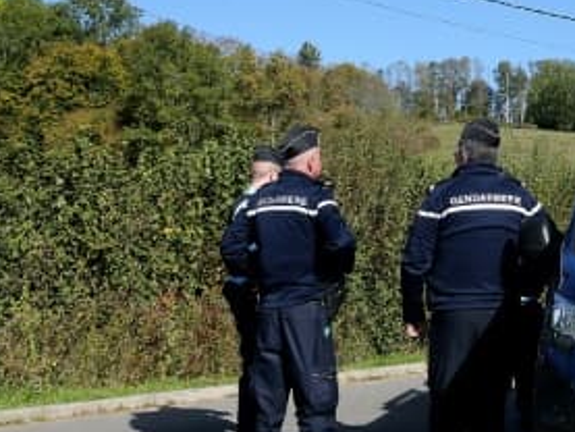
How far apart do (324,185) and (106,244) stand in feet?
21.8

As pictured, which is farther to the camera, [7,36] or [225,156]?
[7,36]

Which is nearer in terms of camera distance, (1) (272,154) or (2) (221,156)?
(1) (272,154)

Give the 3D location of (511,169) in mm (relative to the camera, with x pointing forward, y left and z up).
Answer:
(20851, -3807, 791)

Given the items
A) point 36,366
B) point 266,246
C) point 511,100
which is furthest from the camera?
point 511,100

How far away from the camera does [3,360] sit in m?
12.1

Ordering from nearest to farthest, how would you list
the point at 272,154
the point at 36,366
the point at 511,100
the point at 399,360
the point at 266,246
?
the point at 266,246
the point at 272,154
the point at 36,366
the point at 399,360
the point at 511,100

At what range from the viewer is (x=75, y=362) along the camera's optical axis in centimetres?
1249

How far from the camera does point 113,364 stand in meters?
12.7

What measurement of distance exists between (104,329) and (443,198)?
705cm

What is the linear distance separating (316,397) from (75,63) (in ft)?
230

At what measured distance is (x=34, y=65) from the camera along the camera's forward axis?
74169 mm

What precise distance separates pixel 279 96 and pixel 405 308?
67736 millimetres

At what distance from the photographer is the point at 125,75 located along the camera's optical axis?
251 feet

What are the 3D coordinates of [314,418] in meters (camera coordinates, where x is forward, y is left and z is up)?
(6.53, -0.14, -1.05)

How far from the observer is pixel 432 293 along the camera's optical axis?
6311mm

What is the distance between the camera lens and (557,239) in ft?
19.2

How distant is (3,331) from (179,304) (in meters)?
2.06

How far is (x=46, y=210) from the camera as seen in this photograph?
41.6ft

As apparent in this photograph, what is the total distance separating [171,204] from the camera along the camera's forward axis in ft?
44.9

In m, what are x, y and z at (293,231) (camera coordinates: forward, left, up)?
(6.55, -0.04, -0.08)

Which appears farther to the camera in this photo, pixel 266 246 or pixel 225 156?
pixel 225 156

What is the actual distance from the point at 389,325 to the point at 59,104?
59608mm
